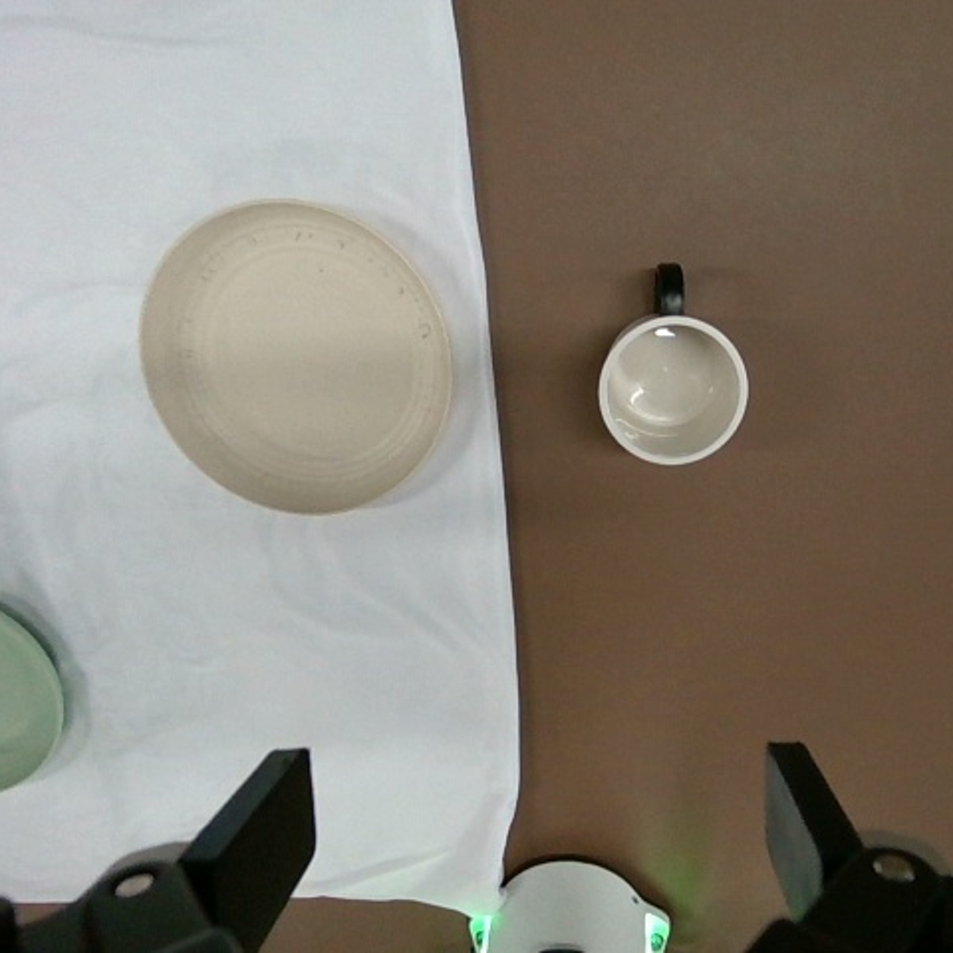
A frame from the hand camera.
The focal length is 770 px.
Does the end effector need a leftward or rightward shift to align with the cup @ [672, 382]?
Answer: Right.
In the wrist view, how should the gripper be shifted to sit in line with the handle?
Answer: Right: 0.065 meters and up: 0.155 meters.
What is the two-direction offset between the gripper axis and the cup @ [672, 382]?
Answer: Right: 0.075 meters and up: 0.084 meters.
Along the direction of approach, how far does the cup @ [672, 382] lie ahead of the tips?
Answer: About 0.414 meters.
